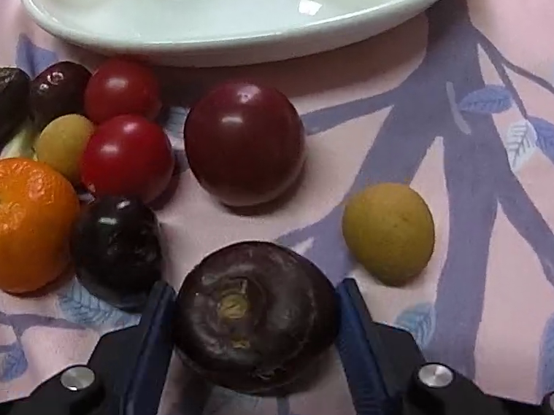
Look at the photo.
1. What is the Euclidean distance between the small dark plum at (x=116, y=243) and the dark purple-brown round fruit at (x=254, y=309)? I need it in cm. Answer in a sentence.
The estimated distance from the dark purple-brown round fruit at (x=254, y=309) to the small dark plum at (x=116, y=243) is 4.3 cm.
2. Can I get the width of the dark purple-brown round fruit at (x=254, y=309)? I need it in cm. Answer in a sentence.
The estimated width of the dark purple-brown round fruit at (x=254, y=309) is 3.9 cm.
